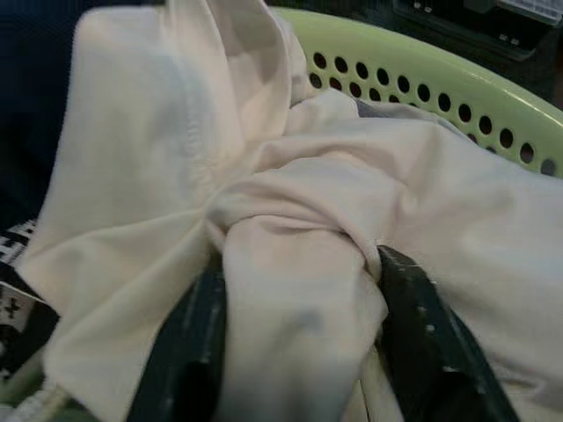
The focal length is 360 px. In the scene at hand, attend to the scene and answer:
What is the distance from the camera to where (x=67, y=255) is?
0.108 metres

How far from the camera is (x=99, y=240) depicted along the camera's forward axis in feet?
0.351

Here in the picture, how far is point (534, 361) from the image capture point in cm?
8.1

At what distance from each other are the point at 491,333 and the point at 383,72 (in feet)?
0.561

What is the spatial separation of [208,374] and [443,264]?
6.7cm

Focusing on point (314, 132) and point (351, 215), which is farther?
point (314, 132)

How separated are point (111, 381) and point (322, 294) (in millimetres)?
55

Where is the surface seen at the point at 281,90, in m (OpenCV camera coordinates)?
(-0.001, -0.045, 0.136)

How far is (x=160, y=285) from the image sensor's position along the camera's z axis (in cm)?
9.5

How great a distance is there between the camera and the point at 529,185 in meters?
0.107

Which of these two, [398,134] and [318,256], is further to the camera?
[398,134]

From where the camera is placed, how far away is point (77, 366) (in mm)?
86

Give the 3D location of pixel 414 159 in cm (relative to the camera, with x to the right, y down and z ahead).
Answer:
(4.3, -1.7, 11.9)

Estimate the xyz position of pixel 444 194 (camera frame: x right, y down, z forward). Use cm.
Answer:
(4.9, -0.4, 11.0)

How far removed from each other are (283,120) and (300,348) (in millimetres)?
89

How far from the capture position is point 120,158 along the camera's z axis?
0.109m

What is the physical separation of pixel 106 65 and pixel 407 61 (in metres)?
0.160

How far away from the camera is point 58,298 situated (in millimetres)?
108

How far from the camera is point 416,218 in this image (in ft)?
0.367

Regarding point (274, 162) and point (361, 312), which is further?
point (274, 162)

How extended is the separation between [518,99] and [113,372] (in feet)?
0.680
